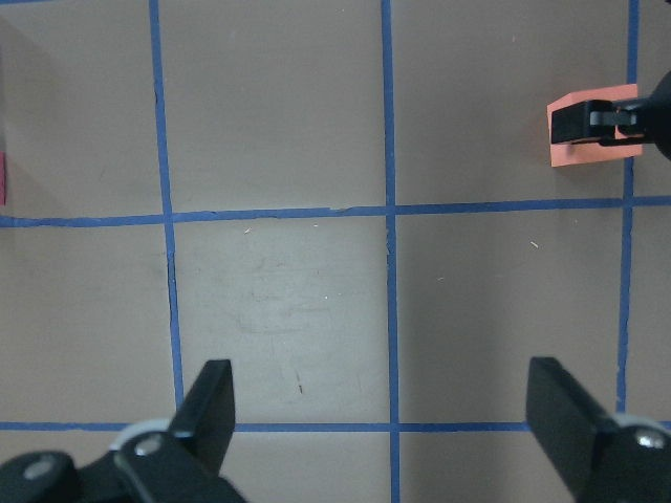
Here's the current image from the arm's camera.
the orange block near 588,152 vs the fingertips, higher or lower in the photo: Higher.
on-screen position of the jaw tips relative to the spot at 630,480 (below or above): Above.
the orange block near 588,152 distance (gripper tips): 36 centimetres.
